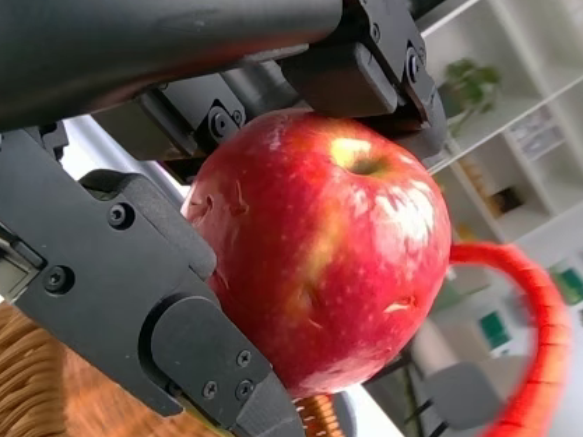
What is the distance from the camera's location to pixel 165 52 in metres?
0.07

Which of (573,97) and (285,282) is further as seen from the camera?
(573,97)

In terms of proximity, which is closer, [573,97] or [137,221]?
[137,221]

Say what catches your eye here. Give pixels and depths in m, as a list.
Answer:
- apple [327, 253]: 0.116 m
- basket [6, 433]: 0.160 m

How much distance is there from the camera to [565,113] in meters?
3.34

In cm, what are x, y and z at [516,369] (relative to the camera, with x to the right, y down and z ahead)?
(104.1, 69.9, 253.0)

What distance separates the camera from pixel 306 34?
3.45 inches

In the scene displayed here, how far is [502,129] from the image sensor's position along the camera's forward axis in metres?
3.35

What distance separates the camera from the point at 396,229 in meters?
0.12

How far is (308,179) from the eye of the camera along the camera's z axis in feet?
0.39

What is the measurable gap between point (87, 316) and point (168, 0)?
5.0 centimetres

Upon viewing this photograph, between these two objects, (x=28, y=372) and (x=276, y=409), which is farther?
(x=28, y=372)

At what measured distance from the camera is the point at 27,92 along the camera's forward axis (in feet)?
0.20

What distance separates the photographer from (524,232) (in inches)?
139.42

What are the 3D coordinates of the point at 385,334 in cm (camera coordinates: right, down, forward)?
(2.1, 2.6, 12.5)

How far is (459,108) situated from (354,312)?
11.563ft

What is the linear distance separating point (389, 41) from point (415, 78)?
0.061 feet

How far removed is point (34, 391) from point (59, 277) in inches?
3.76
